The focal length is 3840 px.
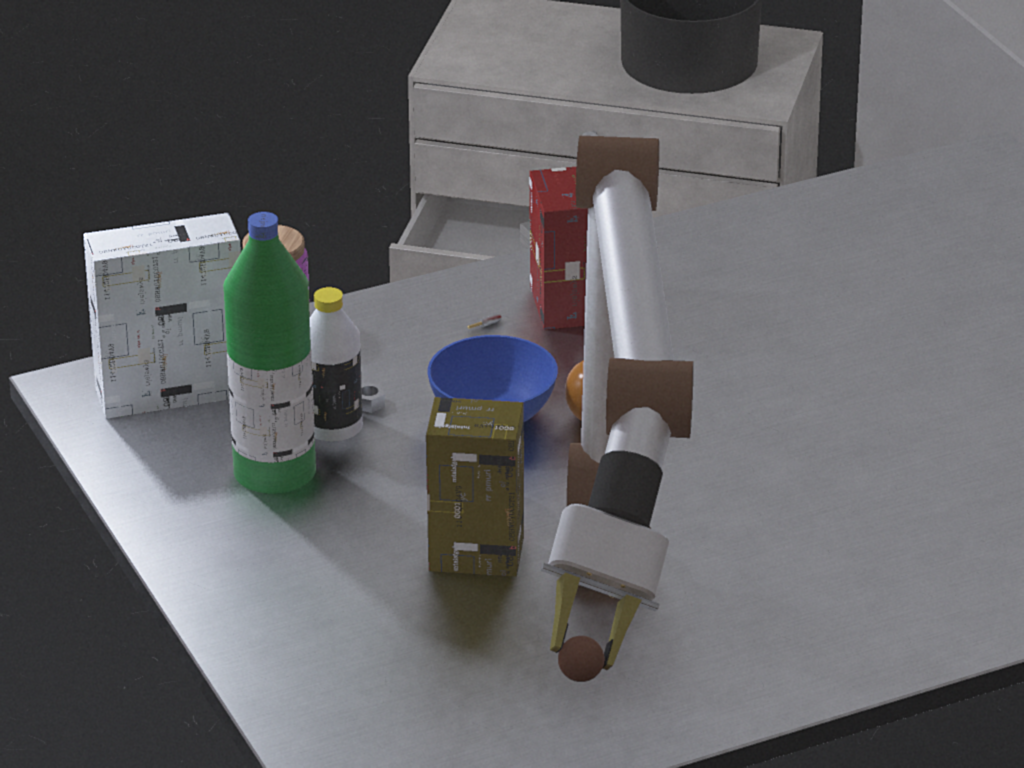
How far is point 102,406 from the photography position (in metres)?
4.185

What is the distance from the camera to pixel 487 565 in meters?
3.925

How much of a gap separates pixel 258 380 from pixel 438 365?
27.3cm

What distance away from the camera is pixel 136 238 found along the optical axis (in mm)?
4102

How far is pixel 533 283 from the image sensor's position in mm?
4366

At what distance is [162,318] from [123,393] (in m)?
0.100

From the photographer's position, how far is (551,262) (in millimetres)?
4273

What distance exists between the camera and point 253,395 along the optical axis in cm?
399.0

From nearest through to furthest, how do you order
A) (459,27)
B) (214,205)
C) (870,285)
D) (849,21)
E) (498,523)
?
(498,523) → (870,285) → (459,27) → (214,205) → (849,21)

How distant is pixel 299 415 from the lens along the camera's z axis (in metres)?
4.016

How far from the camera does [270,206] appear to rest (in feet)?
19.742

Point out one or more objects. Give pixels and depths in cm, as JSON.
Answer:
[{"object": "nut", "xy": [372, 397], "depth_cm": 417.7}]

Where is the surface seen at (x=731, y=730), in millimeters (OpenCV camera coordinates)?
(213, 336, 3718)

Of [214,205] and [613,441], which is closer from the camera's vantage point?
[613,441]

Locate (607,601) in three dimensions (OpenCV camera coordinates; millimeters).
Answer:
(97, 221, 3893)

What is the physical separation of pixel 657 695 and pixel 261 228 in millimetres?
629

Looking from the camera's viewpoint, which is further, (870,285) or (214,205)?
(214,205)

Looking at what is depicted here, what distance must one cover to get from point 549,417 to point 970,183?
27.99 inches
